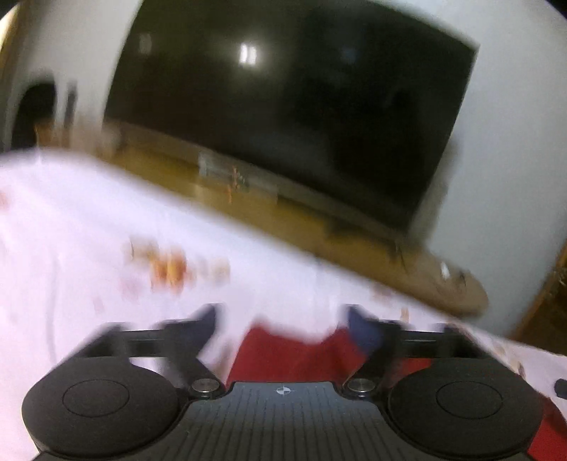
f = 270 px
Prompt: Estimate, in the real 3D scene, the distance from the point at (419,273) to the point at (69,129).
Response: About 1.686 m apart.

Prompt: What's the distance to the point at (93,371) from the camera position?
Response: Approximately 0.055 m.

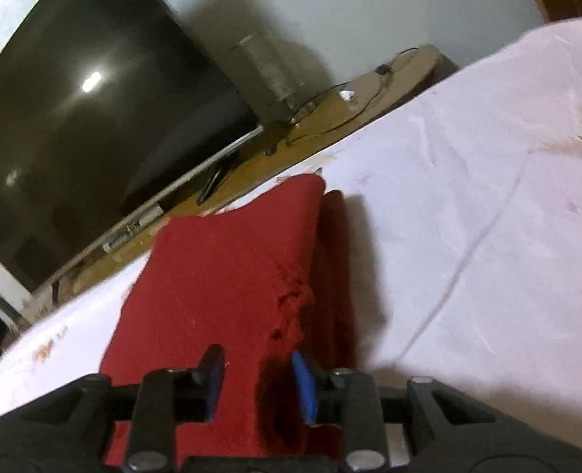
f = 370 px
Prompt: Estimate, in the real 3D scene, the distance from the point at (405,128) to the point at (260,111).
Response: About 0.676 m apart.

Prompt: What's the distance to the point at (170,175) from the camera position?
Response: Approximately 0.977 m.

